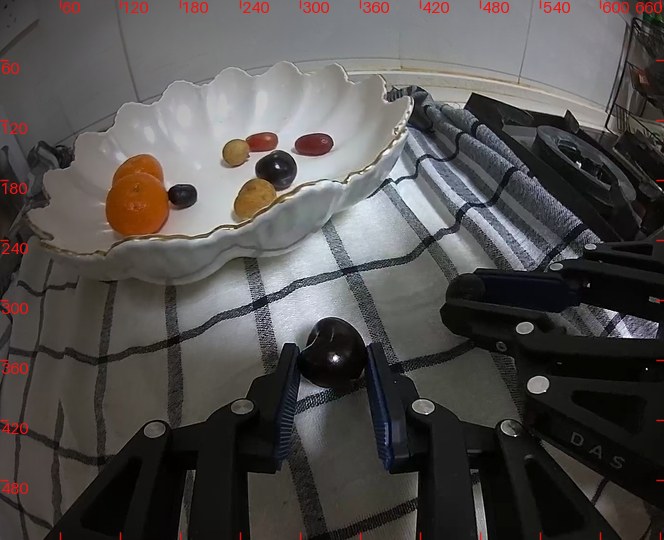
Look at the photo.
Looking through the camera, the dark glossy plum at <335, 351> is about 0.111 m away.
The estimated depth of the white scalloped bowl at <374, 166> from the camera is 0.125 m.
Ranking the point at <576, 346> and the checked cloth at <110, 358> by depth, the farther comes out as the checked cloth at <110, 358>.
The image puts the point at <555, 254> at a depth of 0.148 m.
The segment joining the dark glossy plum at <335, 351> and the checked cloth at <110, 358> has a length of 0.131 m.
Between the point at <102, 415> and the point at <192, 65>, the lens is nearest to the point at <102, 415>.
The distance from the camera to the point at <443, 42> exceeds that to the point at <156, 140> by 0.070 m.
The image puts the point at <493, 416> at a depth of 0.111 m.
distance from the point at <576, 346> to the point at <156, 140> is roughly 0.341 m
